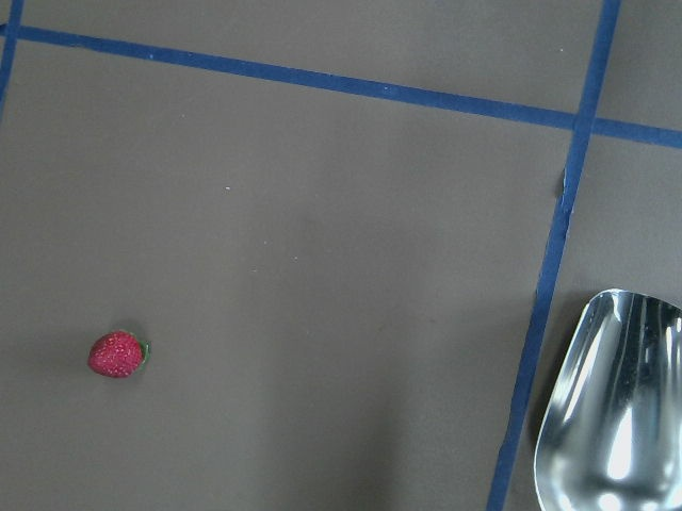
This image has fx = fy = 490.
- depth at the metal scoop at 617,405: 280 mm.
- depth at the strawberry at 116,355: 320 mm.
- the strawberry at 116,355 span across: 34 mm.
